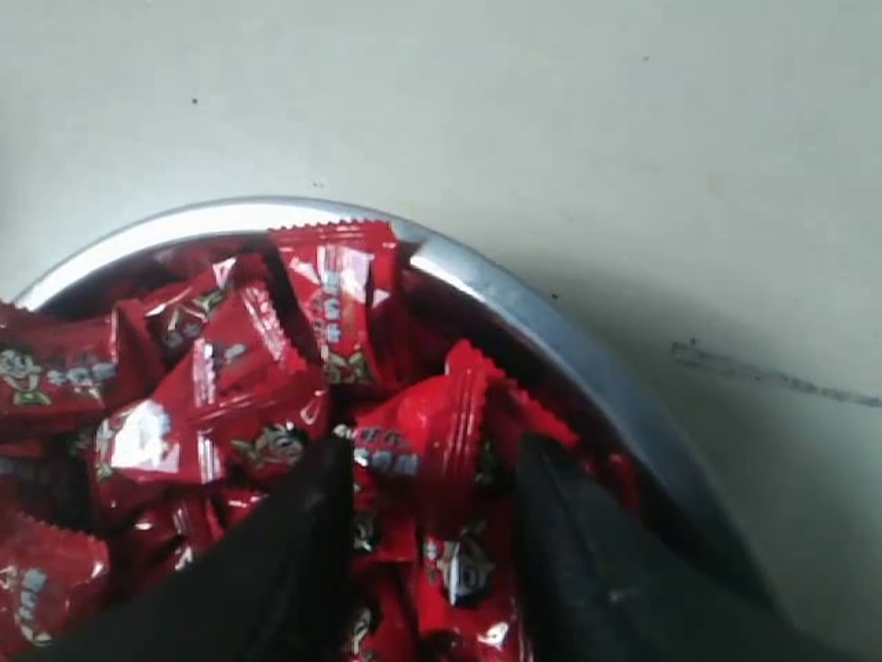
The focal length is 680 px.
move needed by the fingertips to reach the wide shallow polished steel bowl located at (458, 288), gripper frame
right by 0.2 inches, then up by 1.2 inches, then forward by 0.6 inches
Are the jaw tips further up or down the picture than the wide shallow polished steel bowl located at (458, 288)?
down
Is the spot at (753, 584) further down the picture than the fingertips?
yes
